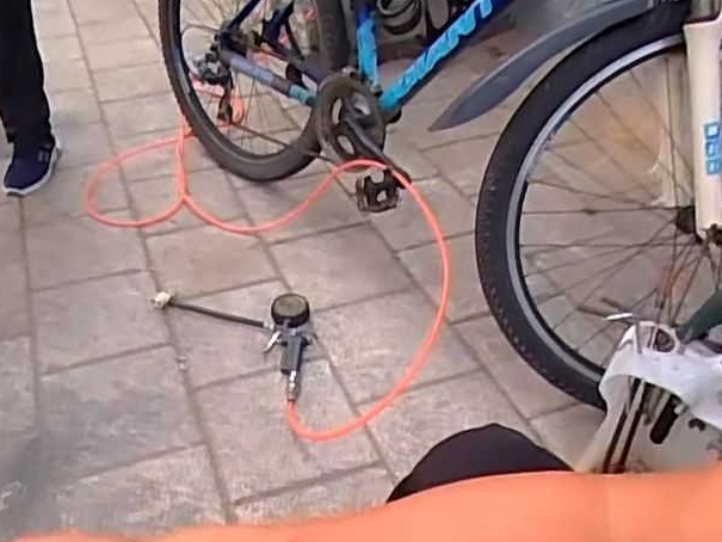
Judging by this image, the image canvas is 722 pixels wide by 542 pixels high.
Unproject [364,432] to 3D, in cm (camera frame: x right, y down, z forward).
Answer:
(0.4, 25.6, 119.8)

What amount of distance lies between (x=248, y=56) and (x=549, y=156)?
739mm

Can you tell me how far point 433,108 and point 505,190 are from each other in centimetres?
99.4

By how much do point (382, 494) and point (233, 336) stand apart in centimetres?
41.1

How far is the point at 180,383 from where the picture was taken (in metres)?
1.291

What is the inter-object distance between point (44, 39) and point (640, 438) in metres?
1.935

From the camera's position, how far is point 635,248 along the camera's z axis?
1223mm

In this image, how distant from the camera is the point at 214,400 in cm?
125.9

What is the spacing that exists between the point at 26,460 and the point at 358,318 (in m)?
0.636

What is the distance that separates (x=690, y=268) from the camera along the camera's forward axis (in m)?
1.145

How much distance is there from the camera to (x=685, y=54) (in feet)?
3.631

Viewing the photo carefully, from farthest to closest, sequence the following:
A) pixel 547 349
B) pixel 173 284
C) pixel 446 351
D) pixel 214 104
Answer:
pixel 214 104
pixel 173 284
pixel 446 351
pixel 547 349

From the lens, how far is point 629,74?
1.125 meters

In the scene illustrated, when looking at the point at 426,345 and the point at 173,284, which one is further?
the point at 173,284

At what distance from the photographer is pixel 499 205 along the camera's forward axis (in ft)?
3.733

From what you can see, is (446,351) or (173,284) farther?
(173,284)

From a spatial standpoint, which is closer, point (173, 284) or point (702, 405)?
point (702, 405)

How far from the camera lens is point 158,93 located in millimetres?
2053

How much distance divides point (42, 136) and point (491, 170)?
1.150m

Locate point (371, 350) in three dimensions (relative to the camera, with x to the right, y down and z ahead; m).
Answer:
(0.018, 0.144, 1.373)

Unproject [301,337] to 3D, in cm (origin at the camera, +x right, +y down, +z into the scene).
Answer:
(-11.0, 12.1, 136.5)

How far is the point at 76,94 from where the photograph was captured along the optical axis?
2.036 metres

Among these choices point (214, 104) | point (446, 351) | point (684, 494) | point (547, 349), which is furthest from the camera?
point (214, 104)
